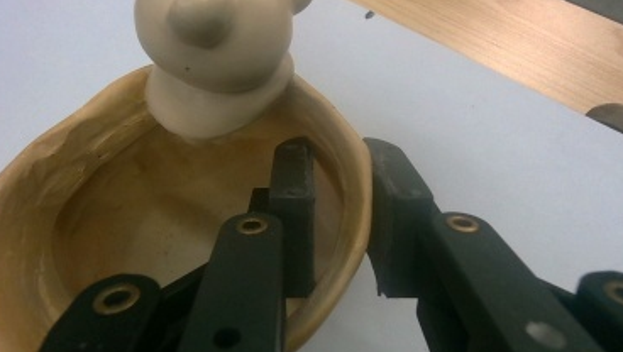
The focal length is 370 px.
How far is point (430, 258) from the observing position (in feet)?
0.231

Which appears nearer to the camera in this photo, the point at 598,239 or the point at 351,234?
the point at 351,234

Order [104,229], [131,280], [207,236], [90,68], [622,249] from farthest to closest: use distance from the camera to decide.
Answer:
1. [90,68]
2. [622,249]
3. [207,236]
4. [104,229]
5. [131,280]

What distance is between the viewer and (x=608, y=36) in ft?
0.744

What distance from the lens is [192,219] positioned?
11.5cm

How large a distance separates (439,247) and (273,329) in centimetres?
3.4

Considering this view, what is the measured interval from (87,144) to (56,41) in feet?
0.491

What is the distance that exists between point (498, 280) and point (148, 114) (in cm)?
7.5

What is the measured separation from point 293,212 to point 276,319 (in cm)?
2.7

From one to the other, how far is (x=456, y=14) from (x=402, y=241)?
0.670ft

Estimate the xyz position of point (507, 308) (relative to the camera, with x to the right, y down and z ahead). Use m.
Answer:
(0.027, 0.018, 0.051)

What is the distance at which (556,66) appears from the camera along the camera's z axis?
216mm

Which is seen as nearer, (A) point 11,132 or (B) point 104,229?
(B) point 104,229

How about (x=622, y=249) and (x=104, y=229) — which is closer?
(x=104, y=229)

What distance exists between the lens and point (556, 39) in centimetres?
22.4

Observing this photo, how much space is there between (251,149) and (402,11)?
17.2 cm

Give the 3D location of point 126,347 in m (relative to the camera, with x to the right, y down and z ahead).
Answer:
(-0.025, 0.023, 0.049)

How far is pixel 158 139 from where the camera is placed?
88 millimetres

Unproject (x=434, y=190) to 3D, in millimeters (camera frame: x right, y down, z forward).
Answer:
(53, 6, 160)

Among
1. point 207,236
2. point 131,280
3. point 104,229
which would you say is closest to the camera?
point 131,280

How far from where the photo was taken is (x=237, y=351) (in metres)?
0.047

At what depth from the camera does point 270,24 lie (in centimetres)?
5.8

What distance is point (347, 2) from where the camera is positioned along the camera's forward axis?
0.659 ft
